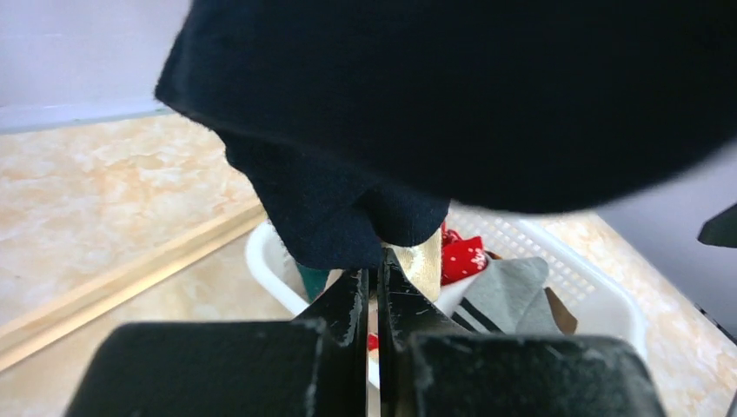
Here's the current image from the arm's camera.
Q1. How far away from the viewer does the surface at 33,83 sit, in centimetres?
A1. It's 42.3 cm away.

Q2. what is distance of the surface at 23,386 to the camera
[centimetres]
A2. Approximately 28.3 cm.

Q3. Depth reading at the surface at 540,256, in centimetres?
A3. Roughly 42.5 cm from the viewpoint.

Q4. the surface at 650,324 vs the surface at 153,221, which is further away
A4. the surface at 650,324

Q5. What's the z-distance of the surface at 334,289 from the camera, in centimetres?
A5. 10.0 cm or so.

